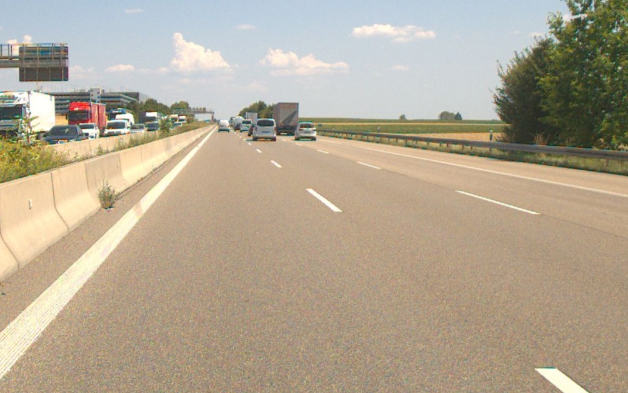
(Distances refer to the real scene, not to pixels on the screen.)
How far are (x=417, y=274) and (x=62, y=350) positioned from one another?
4731mm

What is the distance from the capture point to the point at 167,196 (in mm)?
20714

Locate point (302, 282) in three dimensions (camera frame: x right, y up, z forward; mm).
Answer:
(-119, -792, 9892)

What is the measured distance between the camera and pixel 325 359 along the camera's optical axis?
6.70 metres

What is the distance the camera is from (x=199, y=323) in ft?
25.4

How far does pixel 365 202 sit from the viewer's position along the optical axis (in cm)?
1988

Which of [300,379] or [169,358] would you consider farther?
[169,358]

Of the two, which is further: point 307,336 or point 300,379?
point 307,336

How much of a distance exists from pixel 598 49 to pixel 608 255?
36.0m

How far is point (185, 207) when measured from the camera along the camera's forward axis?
18.3 metres

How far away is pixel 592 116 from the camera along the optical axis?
46.0 meters

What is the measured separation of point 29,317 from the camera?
7.87 metres

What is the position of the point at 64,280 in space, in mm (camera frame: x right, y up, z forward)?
(-2412, -780, 9712)

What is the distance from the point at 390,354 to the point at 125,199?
1351cm

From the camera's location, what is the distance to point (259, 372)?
21.1 feet

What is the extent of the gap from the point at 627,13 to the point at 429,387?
43070 mm

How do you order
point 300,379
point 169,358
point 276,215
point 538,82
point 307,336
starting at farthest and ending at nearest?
point 538,82
point 276,215
point 307,336
point 169,358
point 300,379

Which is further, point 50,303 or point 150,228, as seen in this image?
point 150,228

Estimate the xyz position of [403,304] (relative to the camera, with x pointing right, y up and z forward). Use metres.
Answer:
(0.76, -0.88, 8.84)

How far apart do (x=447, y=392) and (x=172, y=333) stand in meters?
2.25

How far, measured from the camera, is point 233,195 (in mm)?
21230

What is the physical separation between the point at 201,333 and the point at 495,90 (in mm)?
53970

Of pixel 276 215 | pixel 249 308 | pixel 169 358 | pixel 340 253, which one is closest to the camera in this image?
pixel 169 358
